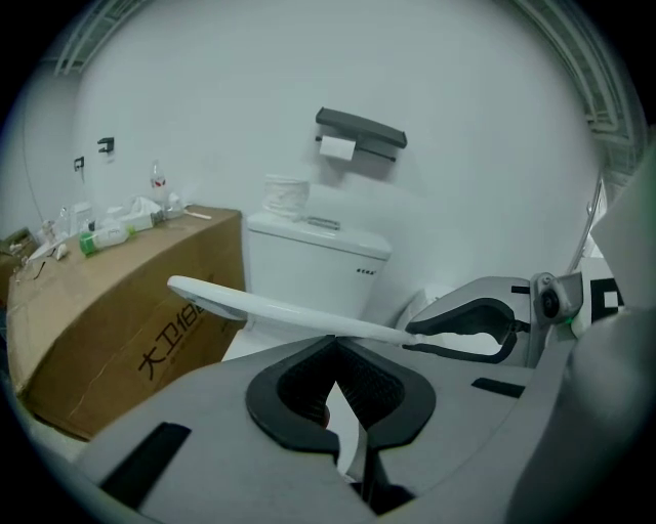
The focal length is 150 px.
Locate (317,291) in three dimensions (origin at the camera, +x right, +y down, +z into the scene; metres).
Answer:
(-0.039, 0.080, 0.407)

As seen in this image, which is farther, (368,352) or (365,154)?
(365,154)

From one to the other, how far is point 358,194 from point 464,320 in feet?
1.76

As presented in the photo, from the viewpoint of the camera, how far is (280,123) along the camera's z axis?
42.9 centimetres

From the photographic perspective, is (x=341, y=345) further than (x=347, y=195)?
No

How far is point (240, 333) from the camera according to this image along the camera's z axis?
14.82 inches

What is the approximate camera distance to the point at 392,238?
621 mm

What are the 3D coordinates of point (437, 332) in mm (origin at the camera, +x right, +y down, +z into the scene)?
(100, 68, 123)

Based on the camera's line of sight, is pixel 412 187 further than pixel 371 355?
Yes

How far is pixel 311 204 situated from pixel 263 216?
0.876ft

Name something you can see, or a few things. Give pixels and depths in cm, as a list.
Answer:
- lid (278, 308): 9.3 cm
- paper holder (359, 134): 39.7 cm

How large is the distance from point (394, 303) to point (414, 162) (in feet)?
2.17

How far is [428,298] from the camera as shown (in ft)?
1.94

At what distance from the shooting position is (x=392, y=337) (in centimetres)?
11.5

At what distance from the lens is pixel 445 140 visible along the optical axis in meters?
0.42

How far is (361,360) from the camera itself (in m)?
0.08

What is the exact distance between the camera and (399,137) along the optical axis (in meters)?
0.39

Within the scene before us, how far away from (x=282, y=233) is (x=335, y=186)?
0.32 metres
